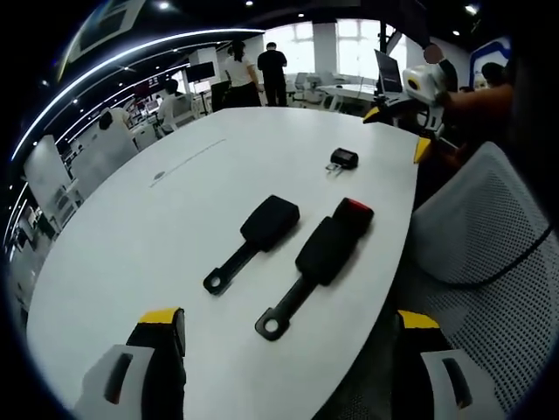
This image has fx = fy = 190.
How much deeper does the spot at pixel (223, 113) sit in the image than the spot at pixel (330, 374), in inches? 29.5 inches
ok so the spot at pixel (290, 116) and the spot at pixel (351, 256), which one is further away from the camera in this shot the spot at pixel (290, 116)
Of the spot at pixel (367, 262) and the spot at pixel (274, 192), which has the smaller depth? the spot at pixel (367, 262)
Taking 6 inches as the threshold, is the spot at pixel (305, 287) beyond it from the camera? yes
